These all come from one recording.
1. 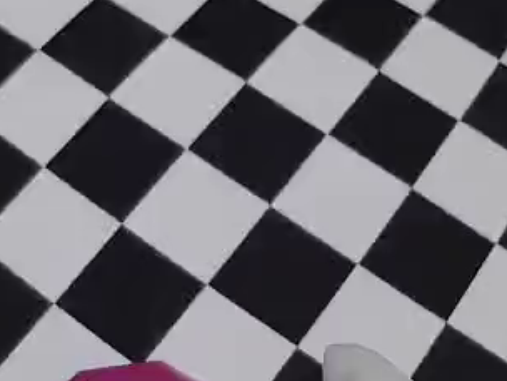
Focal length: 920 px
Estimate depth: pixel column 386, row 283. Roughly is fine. It's about 168 mm away.
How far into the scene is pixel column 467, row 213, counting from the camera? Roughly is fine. About 176 mm from the camera.
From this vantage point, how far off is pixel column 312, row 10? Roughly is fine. Approximately 197 mm.
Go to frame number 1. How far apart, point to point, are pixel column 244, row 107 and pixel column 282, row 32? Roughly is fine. About 21 mm, straight-line.
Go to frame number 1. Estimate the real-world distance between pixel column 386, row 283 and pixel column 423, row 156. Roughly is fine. Around 29 mm.
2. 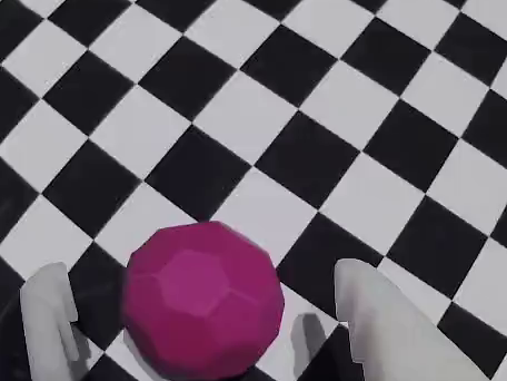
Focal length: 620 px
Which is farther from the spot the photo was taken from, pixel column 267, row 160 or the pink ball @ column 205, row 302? I think pixel column 267, row 160.
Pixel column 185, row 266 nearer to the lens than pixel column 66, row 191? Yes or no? Yes.
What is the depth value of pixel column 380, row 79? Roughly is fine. It's 163 mm away.
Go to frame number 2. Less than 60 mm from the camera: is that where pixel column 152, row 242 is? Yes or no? No.
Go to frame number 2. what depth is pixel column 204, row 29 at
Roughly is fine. Around 169 mm.
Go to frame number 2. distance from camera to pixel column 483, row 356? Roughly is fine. Its depth is about 136 mm.
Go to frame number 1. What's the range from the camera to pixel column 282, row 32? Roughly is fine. The depth is 194 mm.
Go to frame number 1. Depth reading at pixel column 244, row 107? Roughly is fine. It's roughly 184 mm from the lens.
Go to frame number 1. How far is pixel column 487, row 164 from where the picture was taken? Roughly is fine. Maybe 182 mm.
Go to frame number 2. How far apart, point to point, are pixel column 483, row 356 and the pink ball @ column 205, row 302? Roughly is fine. Approximately 73 mm.
